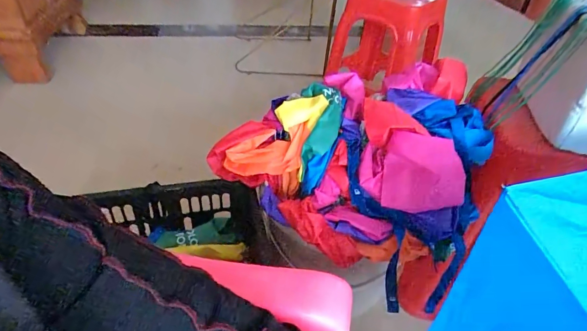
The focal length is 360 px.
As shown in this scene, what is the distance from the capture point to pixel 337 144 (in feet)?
2.252

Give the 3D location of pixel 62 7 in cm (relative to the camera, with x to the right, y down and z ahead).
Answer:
(-107.3, -73.3, 167.3)

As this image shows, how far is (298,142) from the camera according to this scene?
69.7 centimetres

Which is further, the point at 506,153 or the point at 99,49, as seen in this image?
the point at 99,49

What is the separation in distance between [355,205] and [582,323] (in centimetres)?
33.7

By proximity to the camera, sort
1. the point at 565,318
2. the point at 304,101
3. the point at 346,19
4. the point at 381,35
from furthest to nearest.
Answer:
the point at 346,19
the point at 381,35
the point at 304,101
the point at 565,318

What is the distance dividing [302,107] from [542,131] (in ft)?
1.330

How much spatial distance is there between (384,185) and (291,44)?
5.833ft

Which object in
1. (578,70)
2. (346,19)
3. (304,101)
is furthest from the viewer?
(346,19)

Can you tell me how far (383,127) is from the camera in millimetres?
606

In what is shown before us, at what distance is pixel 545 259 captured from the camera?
41.2 centimetres

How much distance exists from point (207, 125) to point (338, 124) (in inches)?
68.36

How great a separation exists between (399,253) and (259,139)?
342 millimetres

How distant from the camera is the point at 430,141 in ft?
1.896

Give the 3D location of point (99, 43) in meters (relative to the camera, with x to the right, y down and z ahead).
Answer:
(-0.984, -0.616, 1.822)

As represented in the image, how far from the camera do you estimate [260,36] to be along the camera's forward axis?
2.181m

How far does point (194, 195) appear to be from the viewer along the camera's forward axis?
778 millimetres

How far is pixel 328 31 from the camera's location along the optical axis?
87.15 inches

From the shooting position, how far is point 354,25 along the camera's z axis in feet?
6.449

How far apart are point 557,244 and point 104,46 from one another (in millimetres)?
2087

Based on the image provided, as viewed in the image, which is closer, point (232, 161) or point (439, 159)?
point (439, 159)

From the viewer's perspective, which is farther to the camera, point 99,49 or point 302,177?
point 99,49

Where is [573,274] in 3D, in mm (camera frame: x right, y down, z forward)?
(314, 123, 404)
